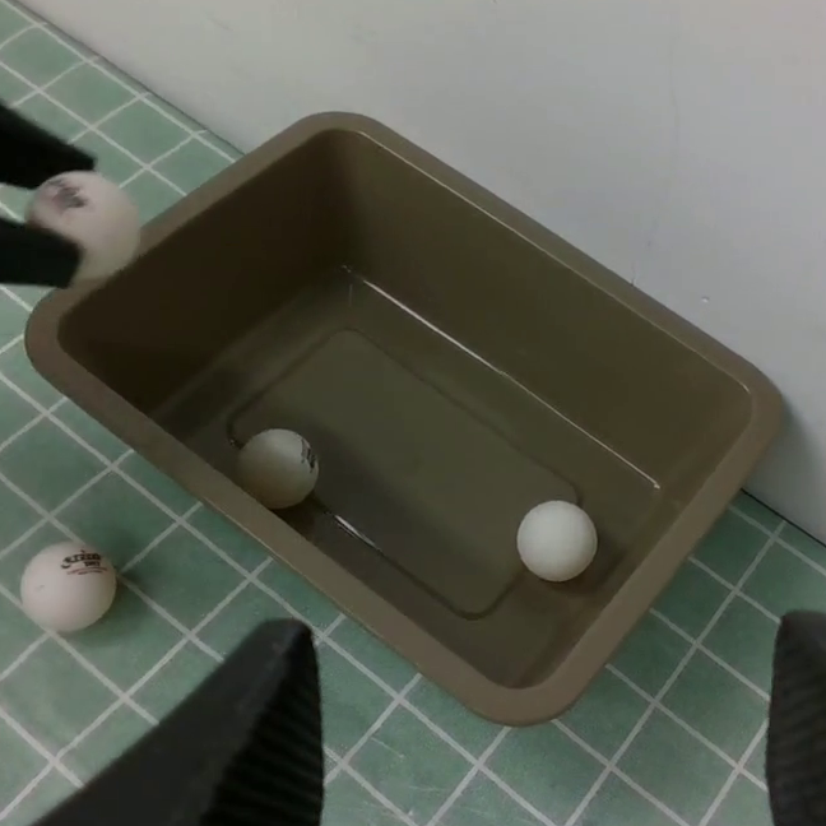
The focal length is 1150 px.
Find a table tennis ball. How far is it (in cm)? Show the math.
Pixel: (69, 576)
Endpoints: (68, 543), (68, 631)
Apparent size = 631 − 543 = 88 px
Real size ≈ 3.9 cm
Distance = focal length × real size ÷ apparent size = 1150 × 3.9 ÷ 88 = 51.0 cm
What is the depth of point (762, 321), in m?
0.554
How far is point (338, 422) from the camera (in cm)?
62.6
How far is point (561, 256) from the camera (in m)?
0.592
